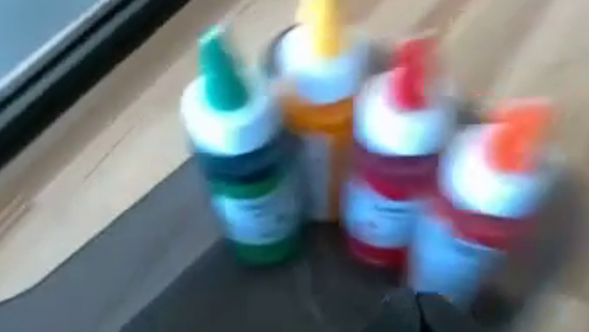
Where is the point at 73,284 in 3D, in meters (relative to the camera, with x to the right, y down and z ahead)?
(-0.097, 0.054, 0.267)

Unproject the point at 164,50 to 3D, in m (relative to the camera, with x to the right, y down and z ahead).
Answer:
(-0.072, -0.064, 0.344)

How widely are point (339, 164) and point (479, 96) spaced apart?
0.426ft

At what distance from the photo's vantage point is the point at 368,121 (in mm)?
191

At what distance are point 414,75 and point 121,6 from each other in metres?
0.222

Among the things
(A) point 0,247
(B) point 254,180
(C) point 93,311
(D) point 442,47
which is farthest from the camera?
(D) point 442,47

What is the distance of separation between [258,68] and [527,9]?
0.167m

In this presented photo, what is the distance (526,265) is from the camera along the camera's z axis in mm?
252

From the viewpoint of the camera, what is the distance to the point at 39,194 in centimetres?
29.5

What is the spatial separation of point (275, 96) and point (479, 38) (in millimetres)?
178

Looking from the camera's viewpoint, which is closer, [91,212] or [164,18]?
[91,212]

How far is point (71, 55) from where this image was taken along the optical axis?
0.323m

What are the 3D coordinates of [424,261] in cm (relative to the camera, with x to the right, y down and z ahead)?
(5.1, 3.7, 21.9)

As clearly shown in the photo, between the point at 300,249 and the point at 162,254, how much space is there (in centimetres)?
6.4

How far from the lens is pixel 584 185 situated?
0.274m

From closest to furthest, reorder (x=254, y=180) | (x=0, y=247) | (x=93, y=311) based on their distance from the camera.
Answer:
(x=254, y=180)
(x=93, y=311)
(x=0, y=247)

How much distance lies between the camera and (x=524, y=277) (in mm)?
249

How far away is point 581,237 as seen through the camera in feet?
0.847

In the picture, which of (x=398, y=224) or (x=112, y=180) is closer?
(x=398, y=224)

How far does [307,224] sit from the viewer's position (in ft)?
0.858

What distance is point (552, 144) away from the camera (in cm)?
28.8

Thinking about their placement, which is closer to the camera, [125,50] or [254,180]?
[254,180]

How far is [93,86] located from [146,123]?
0.133 ft
